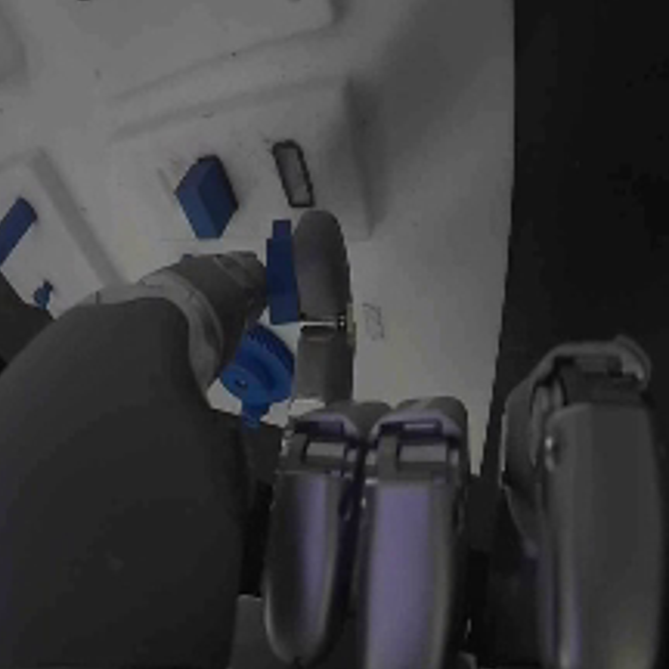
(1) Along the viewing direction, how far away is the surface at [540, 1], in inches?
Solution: 3.9
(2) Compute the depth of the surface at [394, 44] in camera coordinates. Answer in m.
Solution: 0.118
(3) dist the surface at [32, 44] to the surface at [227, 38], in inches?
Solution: 4.3
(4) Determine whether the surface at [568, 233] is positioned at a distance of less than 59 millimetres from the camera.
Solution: No
